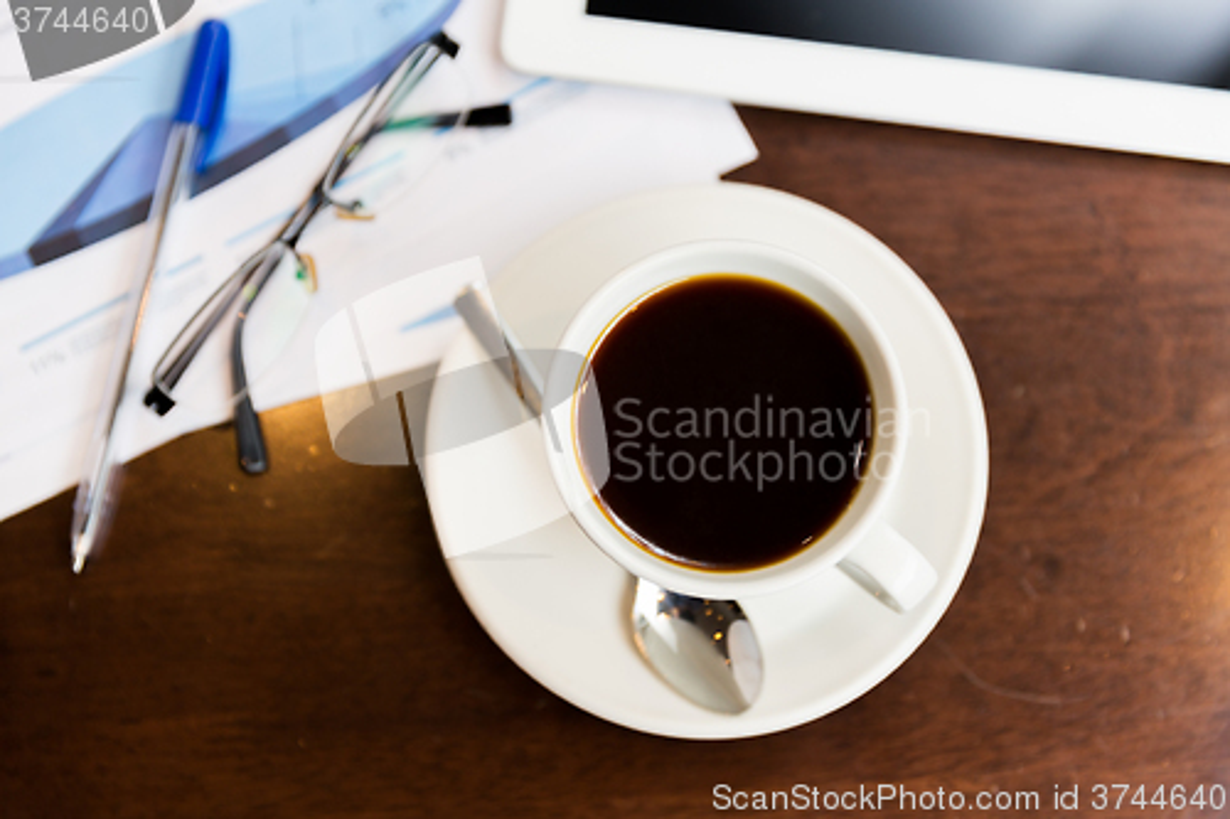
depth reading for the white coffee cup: 249 millimeters
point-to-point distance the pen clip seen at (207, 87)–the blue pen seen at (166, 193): 32 millimeters
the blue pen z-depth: 310 millimeters
